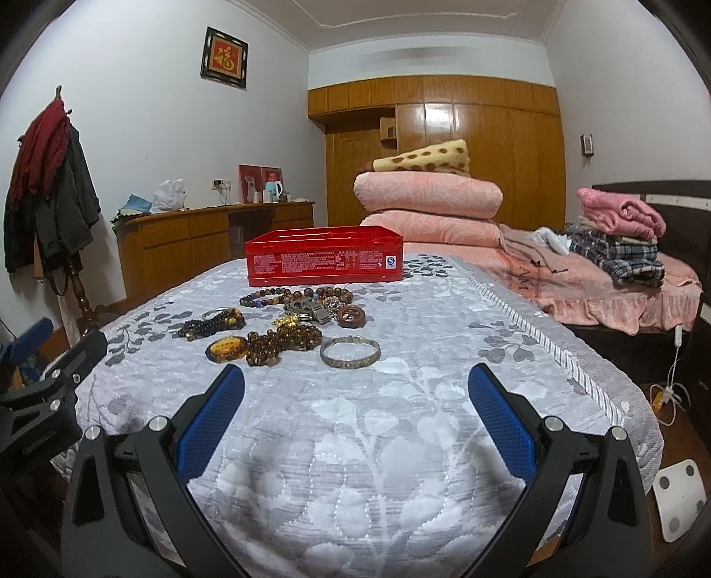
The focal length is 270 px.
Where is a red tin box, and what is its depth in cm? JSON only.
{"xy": [332, 255], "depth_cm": 40.0}
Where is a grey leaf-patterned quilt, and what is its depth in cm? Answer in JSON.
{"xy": [373, 470], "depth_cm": 10.9}
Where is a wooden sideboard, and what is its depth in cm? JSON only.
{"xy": [164, 249], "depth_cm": 137.3}
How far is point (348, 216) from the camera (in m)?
4.179
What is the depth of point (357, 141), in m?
3.760
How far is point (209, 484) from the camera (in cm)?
9.3
